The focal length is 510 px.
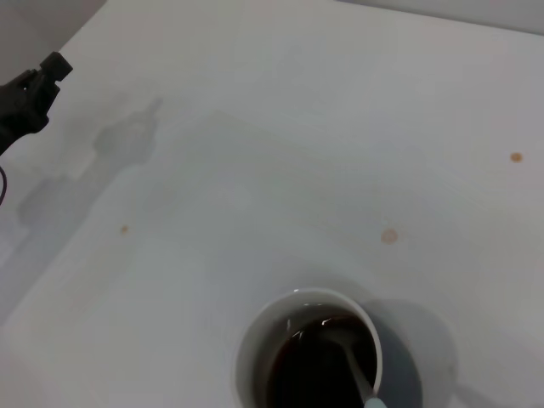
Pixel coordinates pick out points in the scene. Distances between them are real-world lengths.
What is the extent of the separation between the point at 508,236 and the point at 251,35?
359mm

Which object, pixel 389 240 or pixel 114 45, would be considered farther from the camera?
pixel 114 45

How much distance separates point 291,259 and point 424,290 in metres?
0.103

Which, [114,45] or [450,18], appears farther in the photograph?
[114,45]

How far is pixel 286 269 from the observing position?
15.69 inches

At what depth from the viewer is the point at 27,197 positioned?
0.573m

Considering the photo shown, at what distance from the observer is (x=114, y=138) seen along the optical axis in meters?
0.570

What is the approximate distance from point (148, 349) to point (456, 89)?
0.326 meters

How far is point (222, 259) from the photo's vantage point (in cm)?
42.8

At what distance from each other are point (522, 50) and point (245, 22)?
30.1 cm

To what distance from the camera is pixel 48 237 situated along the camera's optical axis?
0.526m

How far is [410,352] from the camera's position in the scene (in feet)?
1.091

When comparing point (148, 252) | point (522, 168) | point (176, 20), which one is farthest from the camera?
point (176, 20)

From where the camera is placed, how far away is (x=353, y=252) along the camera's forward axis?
385mm

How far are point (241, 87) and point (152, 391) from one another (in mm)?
304

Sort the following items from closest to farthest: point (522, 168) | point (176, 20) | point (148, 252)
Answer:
point (522, 168) → point (148, 252) → point (176, 20)

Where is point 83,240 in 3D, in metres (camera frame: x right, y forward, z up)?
(-0.189, 0.503, -0.034)

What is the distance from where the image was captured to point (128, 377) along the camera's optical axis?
40.3 cm

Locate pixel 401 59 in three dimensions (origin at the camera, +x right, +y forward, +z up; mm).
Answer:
(112, 468, 132)

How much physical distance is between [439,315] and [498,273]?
0.155 ft

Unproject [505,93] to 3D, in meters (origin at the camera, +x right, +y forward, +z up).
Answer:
(0.178, 0.408, 0.088)

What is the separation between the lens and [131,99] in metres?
0.595

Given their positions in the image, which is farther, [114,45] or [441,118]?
[114,45]
